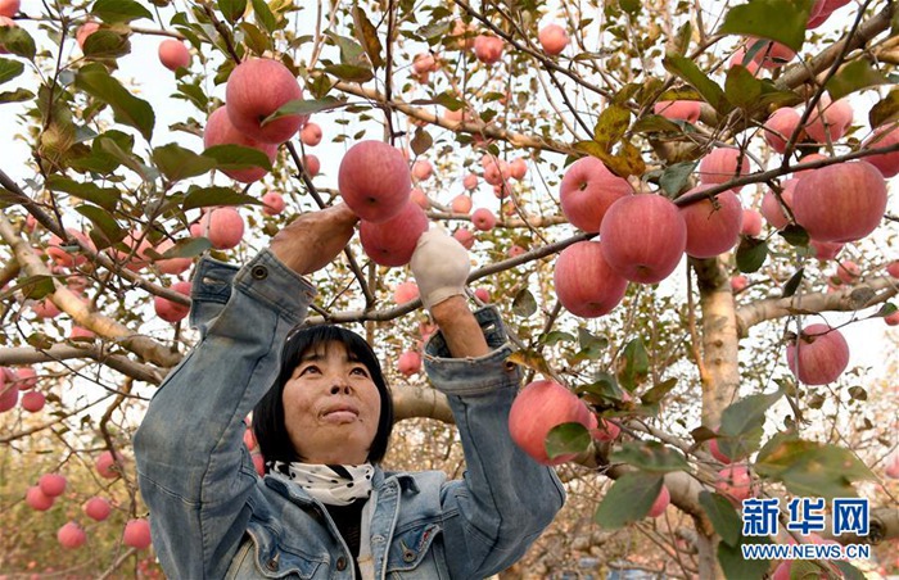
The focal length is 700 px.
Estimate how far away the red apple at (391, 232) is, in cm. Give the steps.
Edge pixels: (363, 249), (428, 220)
Real span ≈ 12.9 cm
Apparent span = √((428 − 363)² + (249 − 220)²) = 71 px
Distance = focal length × real span / apparent span = 700 × 12.9 / 71 = 127.2 cm
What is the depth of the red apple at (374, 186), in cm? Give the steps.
Edge pixels: (374, 139), (374, 222)
Real span ≈ 13.5 cm
Apparent span = 222 − 139 = 83 px
Distance = focal length × real span / apparent span = 700 × 13.5 / 83 = 113.9 cm
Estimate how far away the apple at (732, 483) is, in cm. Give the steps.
Edge pixels: (738, 462), (738, 503)
Real span ≈ 4.5 cm
Apparent span = 503 − 462 = 41 px
Distance = focal length × real span / apparent span = 700 × 4.5 / 41 = 76.8 cm
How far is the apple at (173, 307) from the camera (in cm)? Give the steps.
Edge pixels: (176, 282), (176, 323)
Real span ≈ 13.6 cm
Apparent span = 323 − 282 = 41 px
Distance = focal length × real span / apparent span = 700 × 13.6 / 41 = 232.2 cm
